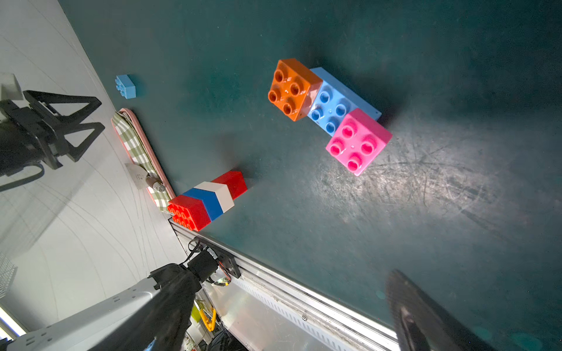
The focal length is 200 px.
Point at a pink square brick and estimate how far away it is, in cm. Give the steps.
Position in the image: (361, 138)
Opposite edges: (339, 127), (375, 156)
Size in pixels = √((375 - 339)² + (156 - 127)²) = 46 px
True size ≈ 3.1 cm
Distance from the camera = focal length · true size / size in pixels = 200 · 3.1 / 46 = 13.5 cm
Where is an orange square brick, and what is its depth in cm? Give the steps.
Position in the image: (295, 85)
Opposite edges: (273, 80), (314, 99)
Size in pixels = √((314 - 273)² + (99 - 80)²) = 45 px
True size ≈ 3.5 cm
Distance from the camera = focal length · true size / size in pixels = 200 · 3.5 / 45 = 15.6 cm
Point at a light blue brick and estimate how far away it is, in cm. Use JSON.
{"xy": [126, 87], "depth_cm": 42.0}
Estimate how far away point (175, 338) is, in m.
0.084
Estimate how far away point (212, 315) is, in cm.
90.4
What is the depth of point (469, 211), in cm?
14.5
